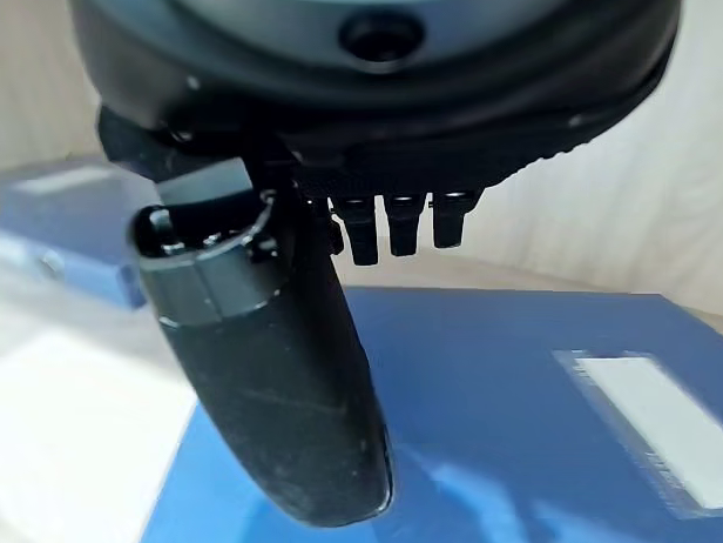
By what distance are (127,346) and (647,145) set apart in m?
0.424

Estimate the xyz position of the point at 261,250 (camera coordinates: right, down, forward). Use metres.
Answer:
(-0.016, -0.003, 0.057)

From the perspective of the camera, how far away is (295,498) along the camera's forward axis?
77 millimetres

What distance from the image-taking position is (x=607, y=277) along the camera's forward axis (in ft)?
1.098

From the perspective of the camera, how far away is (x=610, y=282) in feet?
1.101

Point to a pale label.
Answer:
(659,421)

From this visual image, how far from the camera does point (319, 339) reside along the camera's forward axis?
66mm

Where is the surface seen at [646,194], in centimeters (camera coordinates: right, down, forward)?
(24.1, -6.5, 30.1)

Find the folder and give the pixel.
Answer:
[541, 428]

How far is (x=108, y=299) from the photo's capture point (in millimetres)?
275

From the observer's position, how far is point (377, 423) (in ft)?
0.266

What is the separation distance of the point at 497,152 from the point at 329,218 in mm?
39

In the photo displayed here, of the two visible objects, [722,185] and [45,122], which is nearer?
[722,185]

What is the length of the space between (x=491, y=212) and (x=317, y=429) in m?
0.333

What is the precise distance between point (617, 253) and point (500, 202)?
114 millimetres

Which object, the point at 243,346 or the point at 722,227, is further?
the point at 722,227

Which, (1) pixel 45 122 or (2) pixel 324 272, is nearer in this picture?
(2) pixel 324 272

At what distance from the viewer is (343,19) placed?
4.2 centimetres

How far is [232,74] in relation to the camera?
0.046 meters
